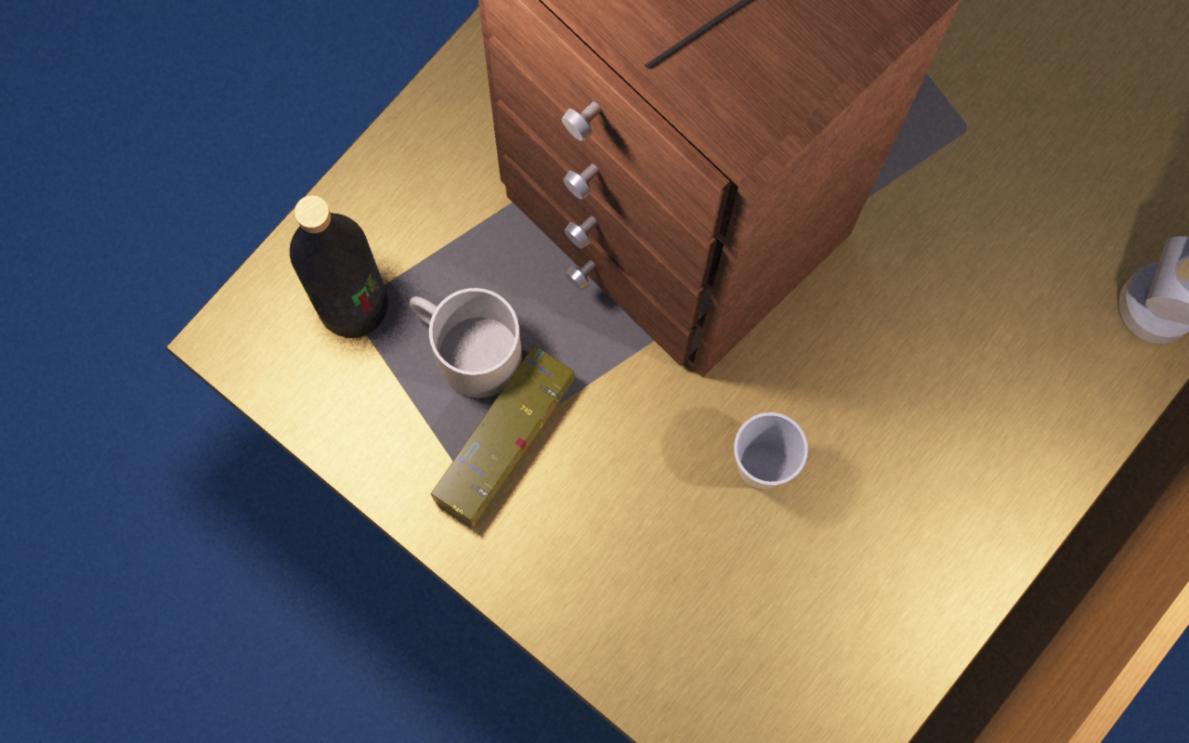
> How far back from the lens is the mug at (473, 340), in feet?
around 6.2 ft
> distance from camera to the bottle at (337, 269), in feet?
around 5.6 ft
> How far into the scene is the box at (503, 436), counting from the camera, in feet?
around 6.0 ft
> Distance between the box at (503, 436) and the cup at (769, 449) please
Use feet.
around 0.9 ft
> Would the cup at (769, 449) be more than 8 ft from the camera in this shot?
no
